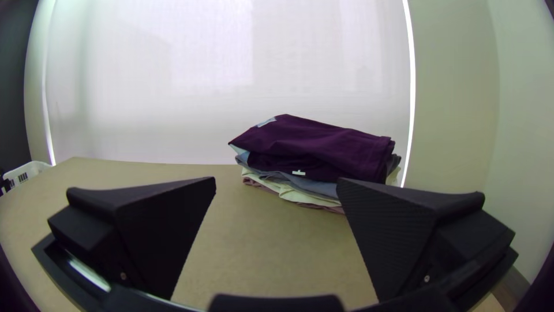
> Guess how far the point at (363, 219) is from the lens. Use metres. Format: JSON
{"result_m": 0.075}
> I want the one farther from the camera, the point at (152, 39) or the point at (132, 157). Format: JSON
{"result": "point at (132, 157)"}
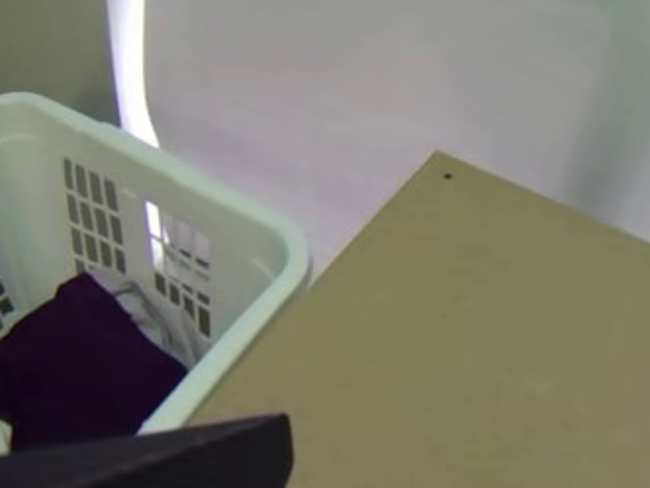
> Guess how far the point at (515, 257) is from the lens. Use metres. Format: JSON
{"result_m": 0.471}
> I want the one farther from the camera, the point at (286, 255) or the point at (394, 6). Format: JSON
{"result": "point at (394, 6)"}
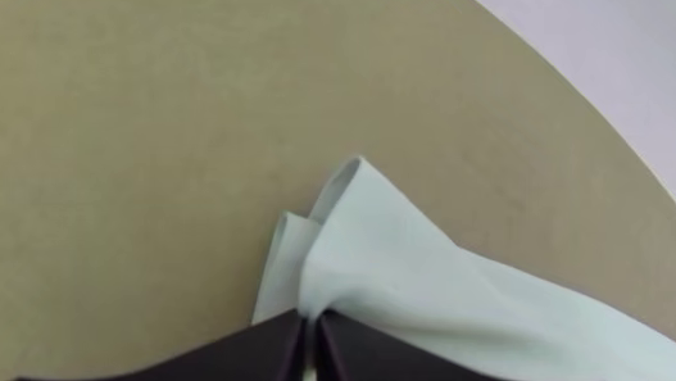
> Guess how far the point at (449, 59) is from the lens. Use metres. Format: JSON
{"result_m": 0.270}
> I want the one farther from the camera, the point at (586, 37) or the point at (66, 362). Format: JSON
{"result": "point at (586, 37)"}
